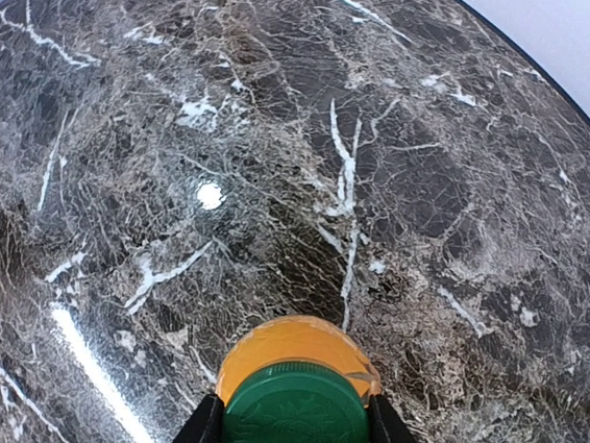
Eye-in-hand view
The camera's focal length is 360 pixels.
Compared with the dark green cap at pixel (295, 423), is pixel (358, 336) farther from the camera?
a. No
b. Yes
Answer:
b
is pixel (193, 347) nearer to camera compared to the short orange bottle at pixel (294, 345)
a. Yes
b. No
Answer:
b
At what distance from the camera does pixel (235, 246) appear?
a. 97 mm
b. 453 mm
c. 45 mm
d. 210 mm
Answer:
d
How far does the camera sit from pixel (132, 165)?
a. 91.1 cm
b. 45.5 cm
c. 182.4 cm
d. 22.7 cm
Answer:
d
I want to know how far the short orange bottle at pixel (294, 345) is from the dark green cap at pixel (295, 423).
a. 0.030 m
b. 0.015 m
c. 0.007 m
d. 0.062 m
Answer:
a
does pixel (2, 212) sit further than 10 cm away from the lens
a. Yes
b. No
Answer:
a
